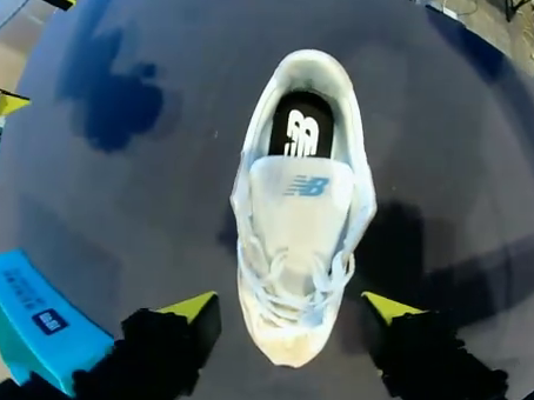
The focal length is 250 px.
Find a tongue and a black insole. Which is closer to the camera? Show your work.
Tongue: pixel (301, 195), depth ≈ 17.4 cm
Black insole: pixel (301, 121), depth ≈ 22.0 cm
Depths: 17.4 < 22.0
Closer to the camera: tongue
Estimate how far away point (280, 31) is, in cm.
26.7
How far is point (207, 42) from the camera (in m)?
0.272
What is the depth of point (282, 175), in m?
0.174
